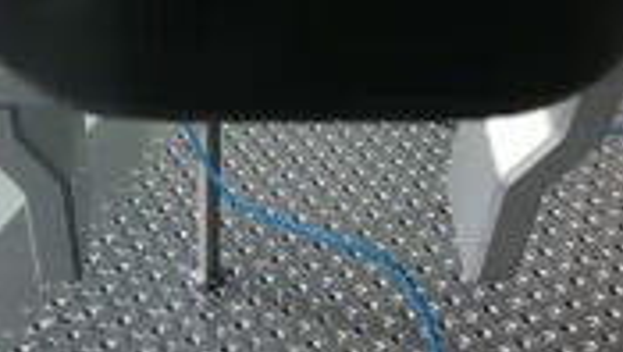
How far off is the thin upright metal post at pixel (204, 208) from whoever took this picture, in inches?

The thin upright metal post at pixel (204, 208) sits about 22.3 inches away.

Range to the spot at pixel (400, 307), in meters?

Approximately 0.590 meters.

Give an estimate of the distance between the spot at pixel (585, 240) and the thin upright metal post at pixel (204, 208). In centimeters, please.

My estimate is 22.9 centimeters.

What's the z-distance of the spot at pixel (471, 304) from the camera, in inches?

It's roughly 23.5 inches from the lens.

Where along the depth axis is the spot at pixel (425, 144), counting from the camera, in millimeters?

Close to 721 millimeters.

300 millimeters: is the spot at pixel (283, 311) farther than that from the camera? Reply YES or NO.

YES

